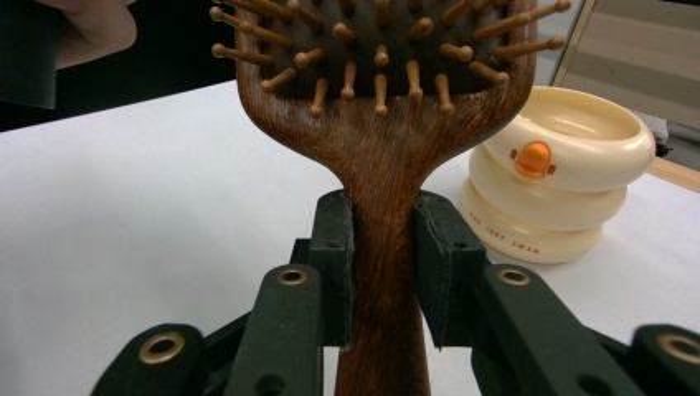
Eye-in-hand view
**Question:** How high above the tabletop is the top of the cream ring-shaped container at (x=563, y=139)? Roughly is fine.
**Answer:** Measured up from the tabletop, the highest point of the cream ring-shaped container at (x=563, y=139) is at 0.10 m.

